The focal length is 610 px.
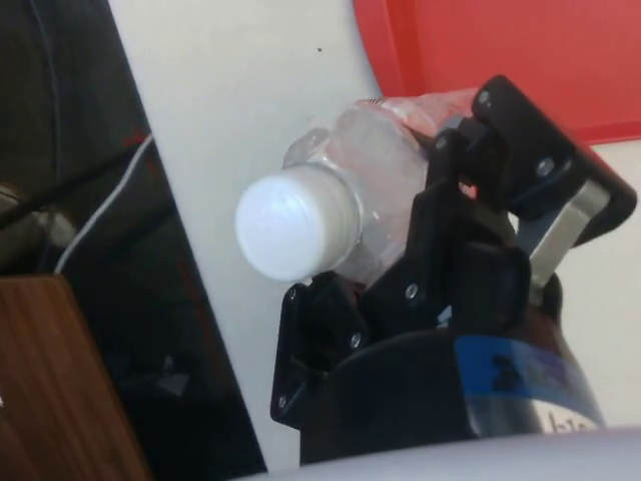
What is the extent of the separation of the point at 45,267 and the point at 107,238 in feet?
1.055

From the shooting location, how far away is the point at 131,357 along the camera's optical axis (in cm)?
174.9

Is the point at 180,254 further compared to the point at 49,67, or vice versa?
the point at 180,254

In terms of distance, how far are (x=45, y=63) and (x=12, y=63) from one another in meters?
0.090

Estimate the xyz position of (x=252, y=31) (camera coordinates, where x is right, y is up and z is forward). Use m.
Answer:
(-0.053, 0.166, 0.463)

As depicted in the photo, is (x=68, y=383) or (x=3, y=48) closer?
(x=68, y=383)

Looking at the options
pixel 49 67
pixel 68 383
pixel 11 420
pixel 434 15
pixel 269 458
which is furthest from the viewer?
pixel 49 67

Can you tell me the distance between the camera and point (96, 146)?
1.494 metres

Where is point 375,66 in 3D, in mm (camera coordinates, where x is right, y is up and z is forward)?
(36, 128, 424)

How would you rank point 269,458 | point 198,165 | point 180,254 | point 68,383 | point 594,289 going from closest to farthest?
point 594,289
point 198,165
point 269,458
point 68,383
point 180,254

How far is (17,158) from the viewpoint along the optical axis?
60.97 inches

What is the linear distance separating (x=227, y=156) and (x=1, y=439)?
0.600 metres

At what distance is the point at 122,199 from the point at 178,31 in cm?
109.9

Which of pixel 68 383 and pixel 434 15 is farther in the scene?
pixel 68 383

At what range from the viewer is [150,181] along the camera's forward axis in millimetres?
1466

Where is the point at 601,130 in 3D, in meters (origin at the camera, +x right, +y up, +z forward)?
(0.190, 0.082, 0.419)

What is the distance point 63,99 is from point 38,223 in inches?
12.35

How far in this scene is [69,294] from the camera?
0.693 metres

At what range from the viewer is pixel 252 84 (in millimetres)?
482

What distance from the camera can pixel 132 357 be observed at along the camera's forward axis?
174.7cm

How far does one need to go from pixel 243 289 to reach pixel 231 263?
28mm

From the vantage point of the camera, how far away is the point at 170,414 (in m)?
1.812

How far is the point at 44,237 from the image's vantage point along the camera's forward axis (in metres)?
1.338
